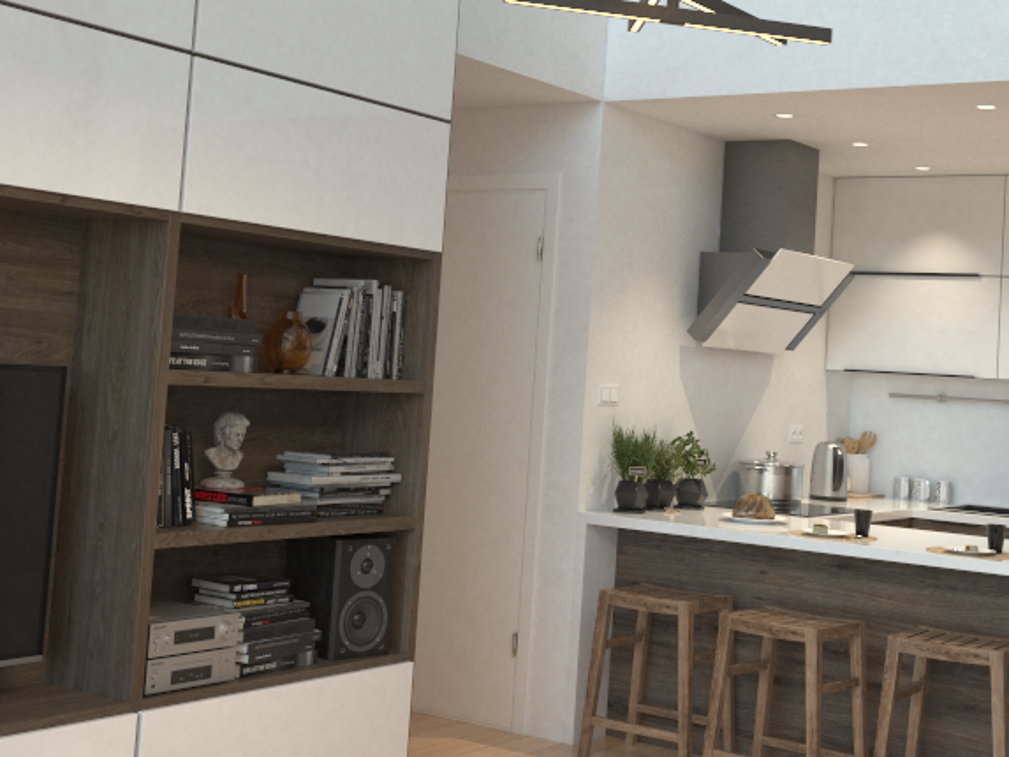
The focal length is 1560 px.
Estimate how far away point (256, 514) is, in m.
4.138
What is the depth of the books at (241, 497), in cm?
418.7
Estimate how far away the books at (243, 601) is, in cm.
422.8
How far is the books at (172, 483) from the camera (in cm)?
395.6
